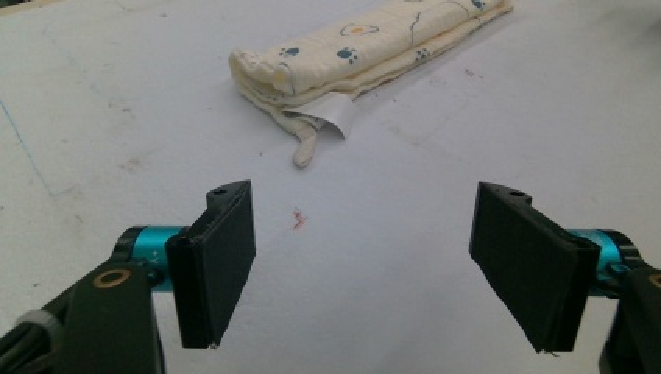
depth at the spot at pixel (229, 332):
14.2 centimetres
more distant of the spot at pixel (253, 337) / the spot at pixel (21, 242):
the spot at pixel (21, 242)
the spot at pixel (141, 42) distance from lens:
28.9 centimetres
